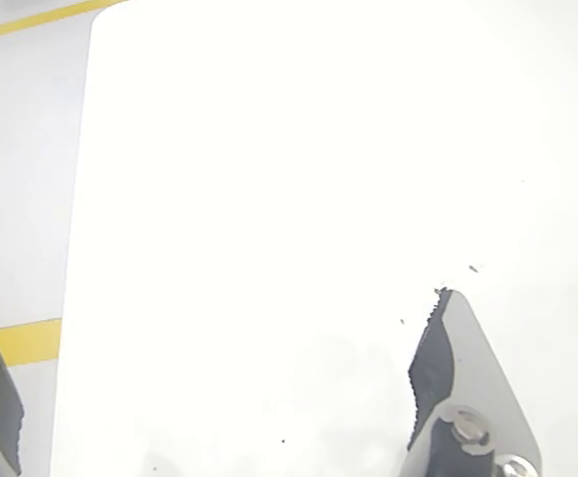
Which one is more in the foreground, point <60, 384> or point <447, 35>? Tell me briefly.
I'd say point <60, 384>.
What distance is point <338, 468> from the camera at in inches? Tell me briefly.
Estimated at 8.5 inches.
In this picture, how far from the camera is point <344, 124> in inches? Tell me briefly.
13.4 inches from the camera.
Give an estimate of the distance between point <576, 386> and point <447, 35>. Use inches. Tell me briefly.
Around 10.4 inches.
